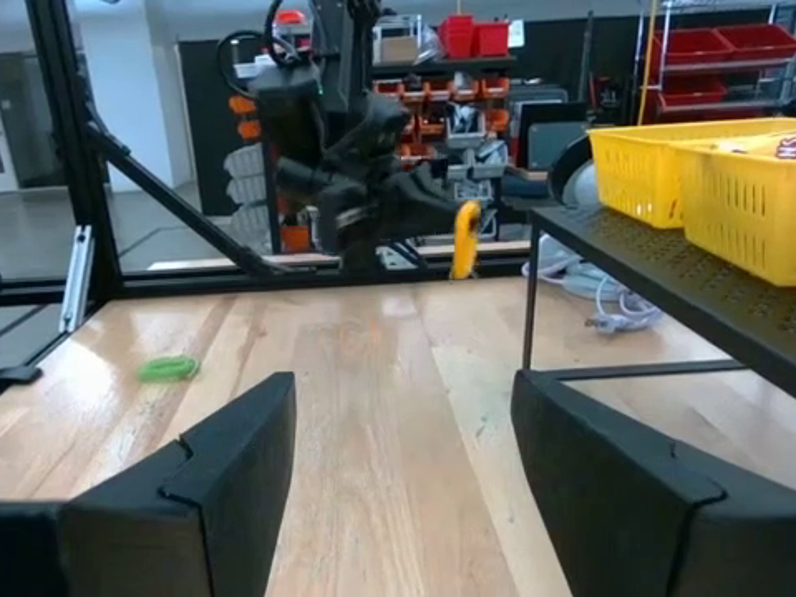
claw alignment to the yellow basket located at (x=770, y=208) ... Right 17 cm; up 1 cm.
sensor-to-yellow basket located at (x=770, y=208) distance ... 23 cm.
